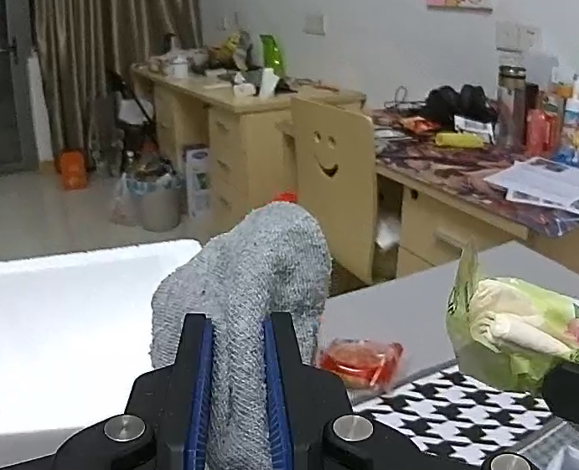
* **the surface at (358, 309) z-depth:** 590 millimeters
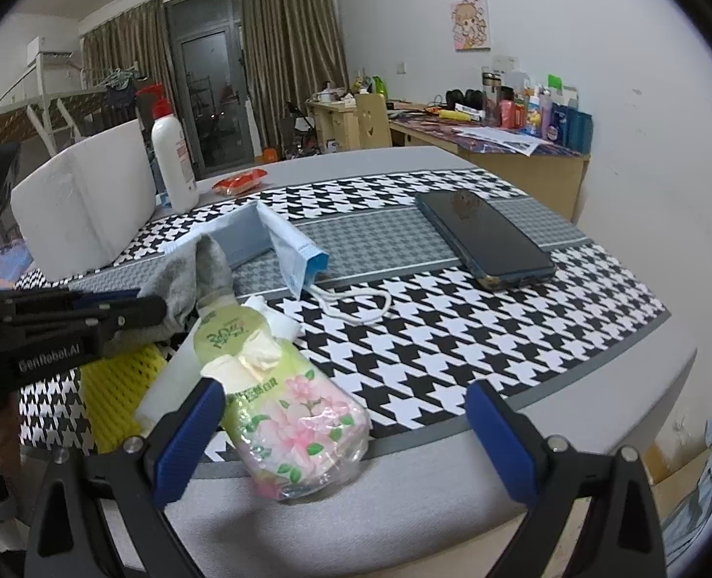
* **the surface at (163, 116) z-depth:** 292 millimeters
